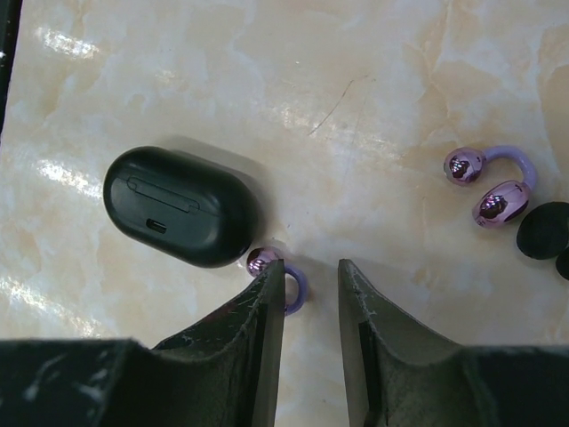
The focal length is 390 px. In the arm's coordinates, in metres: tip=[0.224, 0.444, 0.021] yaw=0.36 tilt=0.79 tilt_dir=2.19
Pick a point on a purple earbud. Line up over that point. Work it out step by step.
Purple earbud: pixel (293, 286)
Where the gripper would land: (316, 265)
Gap right in the picture ≈ -0.009 m
Gap up in the picture ≈ -0.009 m
Picture right, in the arm's axes = (cos(yaw), sin(yaw)) = (cos(0.36), sin(0.36)) = (0.936, 0.352)
Picture up, in the arm's axes = (-sin(yaw), cos(yaw)) = (-0.352, 0.936)
Move = gap right · picture right + gap up · picture up = -0.009 · (0.936, 0.352) + (-0.009) · (-0.352, 0.936) = (-0.005, -0.012) m
Goal = tip + move = (0.224, 0.444) + (-0.005, -0.012) = (0.219, 0.432) m
Distance to move = √((-0.005)² + (-0.012)²) = 0.013 m
Lined up already (within 0.02 m)? 0.013 < 0.02, so yes
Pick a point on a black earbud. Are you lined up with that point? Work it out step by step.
Black earbud: pixel (561, 238)
Where the gripper would land: (316, 265)
Gap right in the picture ≈ 0.084 m
Gap up in the picture ≈ 0.018 m
Picture right, in the arm's axes = (cos(yaw), sin(yaw)) = (cos(0.36), sin(0.36)) = (0.936, 0.352)
Picture up, in the arm's axes = (-sin(yaw), cos(yaw)) = (-0.352, 0.936)
Move = gap right · picture right + gap up · picture up = 0.084 · (0.936, 0.352) + 0.018 · (-0.352, 0.936) = (0.072, 0.046) m
Goal = tip + move = (0.224, 0.444) + (0.072, 0.046) = (0.296, 0.490) m
Distance to move = √(0.072² + 0.046²) = 0.085 m
Lined up (within 0.02 m)? 0.085 ≥ 0.02, so no
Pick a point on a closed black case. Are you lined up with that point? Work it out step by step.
Closed black case: pixel (180, 206)
Where the gripper would land: (316, 265)
Gap right in the picture ≈ -0.047 m
Gap up in the picture ≈ 0.024 m
Picture right, in the arm's axes = (cos(yaw), sin(yaw)) = (cos(0.36), sin(0.36)) = (0.936, 0.352)
Picture up, in the arm's axes = (-sin(yaw), cos(yaw)) = (-0.352, 0.936)
Move = gap right · picture right + gap up · picture up = -0.047 · (0.936, 0.352) + 0.024 · (-0.352, 0.936) = (-0.052, 0.006) m
Goal = tip + move = (0.224, 0.444) + (-0.052, 0.006) = (0.172, 0.450) m
Distance to move = √((-0.052)² + 0.006²) = 0.052 m
Lined up (within 0.02 m)? 0.052 ≥ 0.02, so no
